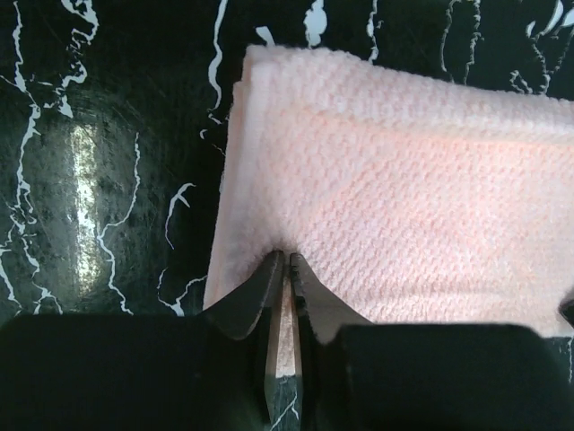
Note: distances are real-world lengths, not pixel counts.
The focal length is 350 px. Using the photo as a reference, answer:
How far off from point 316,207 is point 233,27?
0.073m

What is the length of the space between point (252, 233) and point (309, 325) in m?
0.069

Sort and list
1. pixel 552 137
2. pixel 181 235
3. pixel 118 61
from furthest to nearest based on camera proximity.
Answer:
pixel 552 137
pixel 181 235
pixel 118 61

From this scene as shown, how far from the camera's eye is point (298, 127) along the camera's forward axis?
0.131m

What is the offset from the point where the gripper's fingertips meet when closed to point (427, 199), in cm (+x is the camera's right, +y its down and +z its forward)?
(6.4, -2.8, 0.8)

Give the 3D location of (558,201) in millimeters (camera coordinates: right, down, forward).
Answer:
(139, -9, 178)

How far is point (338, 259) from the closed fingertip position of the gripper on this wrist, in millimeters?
25

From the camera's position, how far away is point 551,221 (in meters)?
0.182

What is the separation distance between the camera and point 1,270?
12.4 centimetres

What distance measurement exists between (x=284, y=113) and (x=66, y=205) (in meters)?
0.085

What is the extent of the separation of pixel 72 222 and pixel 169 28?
0.077 meters

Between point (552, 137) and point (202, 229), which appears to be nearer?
point (202, 229)

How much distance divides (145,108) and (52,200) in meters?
0.046

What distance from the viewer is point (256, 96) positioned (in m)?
0.121

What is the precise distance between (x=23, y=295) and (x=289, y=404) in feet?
0.433

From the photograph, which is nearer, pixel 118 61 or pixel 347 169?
pixel 118 61

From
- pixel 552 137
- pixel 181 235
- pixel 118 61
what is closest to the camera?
pixel 118 61

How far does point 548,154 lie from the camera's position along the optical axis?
16.6 cm

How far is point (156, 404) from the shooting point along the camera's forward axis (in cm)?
3.2

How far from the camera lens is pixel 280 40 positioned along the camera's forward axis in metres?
0.128

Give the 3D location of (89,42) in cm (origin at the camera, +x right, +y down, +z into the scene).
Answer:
(-6.4, -5.7, 11.2)

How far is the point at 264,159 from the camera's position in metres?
0.131

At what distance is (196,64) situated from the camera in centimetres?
12.3

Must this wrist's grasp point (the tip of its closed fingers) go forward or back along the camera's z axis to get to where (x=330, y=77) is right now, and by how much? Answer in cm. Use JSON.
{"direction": "back", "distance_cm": 2.1}

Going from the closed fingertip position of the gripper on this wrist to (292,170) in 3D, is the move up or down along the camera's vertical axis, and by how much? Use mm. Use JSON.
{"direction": "up", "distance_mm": 38}

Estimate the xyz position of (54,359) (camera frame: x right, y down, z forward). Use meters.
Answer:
(-0.022, 0.013, 0.032)
